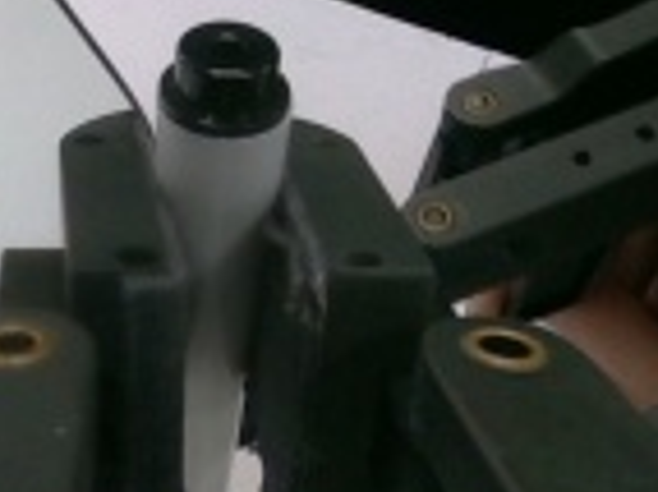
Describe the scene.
A dark gripper holds a white, marker-like cylinder with a black end upright between its jaws. Dark mechanical arms with brass-coloured rings at their joints are visible around it. Behind them are pale surfaces, and something skin-toned shows at the right.

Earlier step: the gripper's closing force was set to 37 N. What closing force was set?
37 N

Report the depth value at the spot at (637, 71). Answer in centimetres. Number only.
18.1

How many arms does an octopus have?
An octopus has eight arms.

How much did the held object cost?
I can't tell its price from the photo.

